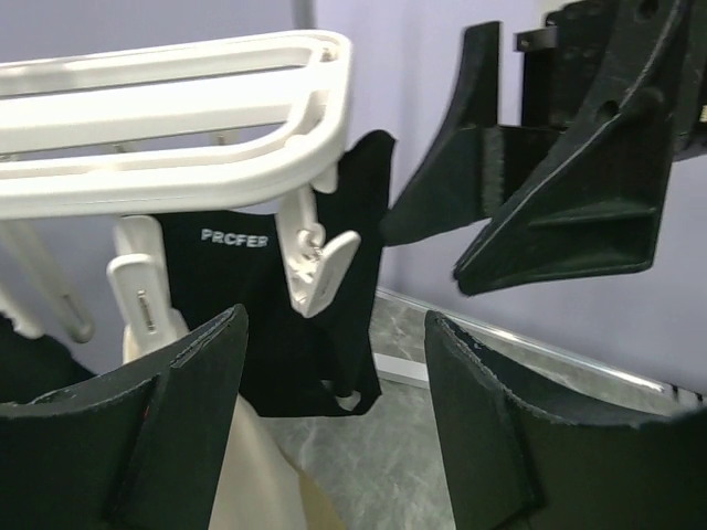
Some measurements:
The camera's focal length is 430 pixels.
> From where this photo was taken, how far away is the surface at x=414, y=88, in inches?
approx. 24.3 inches
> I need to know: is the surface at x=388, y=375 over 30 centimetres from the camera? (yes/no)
yes
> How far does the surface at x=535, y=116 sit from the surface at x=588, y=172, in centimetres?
approx. 7.6 centimetres
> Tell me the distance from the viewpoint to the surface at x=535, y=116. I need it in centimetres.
approx. 22.1 centimetres
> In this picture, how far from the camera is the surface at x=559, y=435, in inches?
approx. 2.1 inches
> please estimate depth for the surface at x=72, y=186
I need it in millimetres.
approx. 127 millimetres
